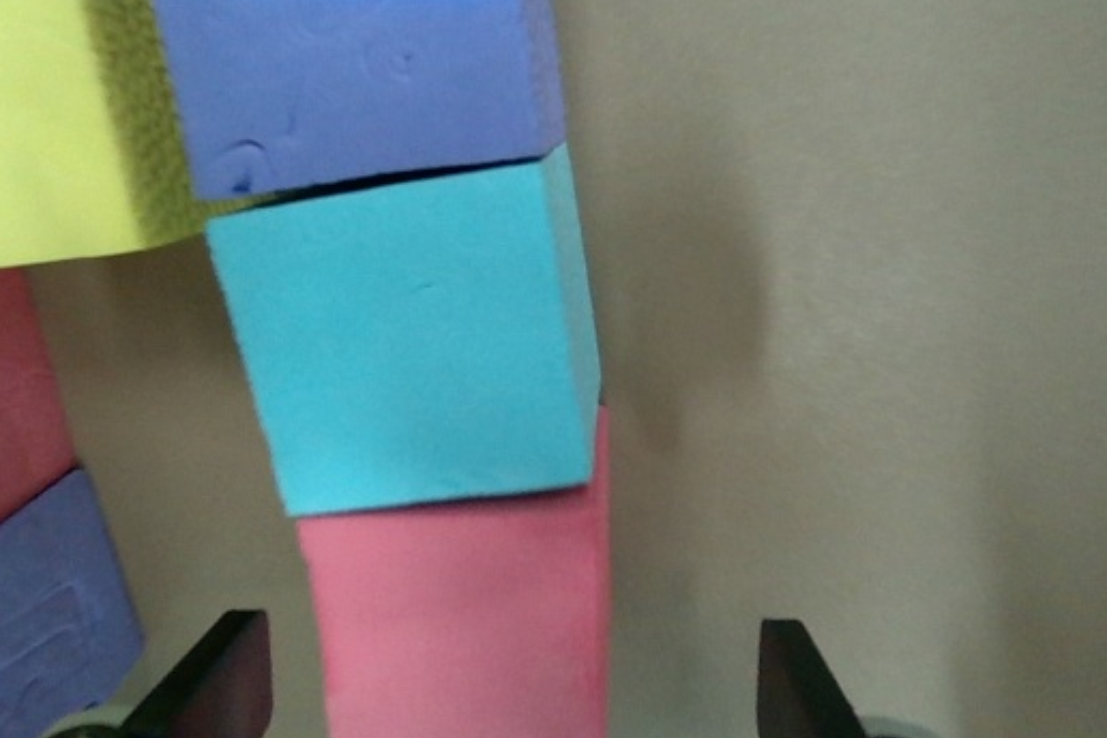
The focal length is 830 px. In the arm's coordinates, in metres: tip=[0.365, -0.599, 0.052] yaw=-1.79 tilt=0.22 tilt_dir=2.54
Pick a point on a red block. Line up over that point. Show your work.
Red block: at (464, 610)
Going straight down, the gripper lands at: (516, 660)
Error right in the picture: about -0.010 m
Error up in the picture: about 0.012 m
Picture right, in the arm's axes = (cos(yaw), sin(yaw)) = (cos(-1.79), sin(-1.79)) = (-0.217, -0.976)
Picture up, in the arm's axes = (-sin(yaw), cos(yaw)) = (0.976, -0.217)
Move = error right * picture right + error up * picture up = -0.010 * (-0.217, -0.976) + 0.012 * (0.976, -0.217) = (0.014, 0.007) m
Target = tip + move = (0.365, -0.599) + (0.014, 0.007) = (0.379, -0.592) m
Distance to move = sqrt(0.014^2 + 0.007^2) = 0.016 m
Lined up before moving (within 0.02 m)? 0.016 < 0.02, so yes
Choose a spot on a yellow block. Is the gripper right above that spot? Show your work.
Yellow block: at (26, 110)
Going straight down, the gripper lands at: (516, 660)
Error right in the picture: about -0.082 m
Error up in the picture: about 0.107 m
Picture right, in the arm's axes = (cos(yaw), sin(yaw)) = (cos(-1.79), sin(-1.79)) = (-0.217, -0.976)
Picture up, in the arm's axes = (-sin(yaw), cos(yaw)) = (0.976, -0.217)
Move = error right * picture right + error up * picture up = -0.082 * (-0.217, -0.976) + 0.107 * (0.976, -0.217) = (0.122, 0.057) m
Target = tip + move = (0.365, -0.599) + (0.122, 0.057) = (0.487, -0.542) m
Distance to move = sqrt(0.122^2 + 0.057^2) = 0.135 m
Lined up (within 0.02 m)? 0.135 >= 0.02, so no
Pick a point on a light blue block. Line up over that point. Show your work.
Light blue block: at (417, 327)
Going straight down, the gripper lands at: (516, 660)
Error right in the picture: about -0.015 m
Error up in the picture: about 0.068 m
Picture right, in the arm's axes = (cos(yaw), sin(yaw)) = (cos(-1.79), sin(-1.79)) = (-0.217, -0.976)
Picture up, in the arm's axes = (-sin(yaw), cos(yaw)) = (0.976, -0.217)
Move = error right * picture right + error up * picture up = -0.015 * (-0.217, -0.976) + 0.068 * (0.976, -0.217) = (0.070, 0.000) m
Target = tip + move = (0.365, -0.599) + (0.070, 0.000) = (0.435, -0.599) m
Distance to move = sqrt(0.070^2 + 0.000^2) = 0.070 m
Lined up before moving (within 0.02 m)? 0.070 >= 0.02, so no
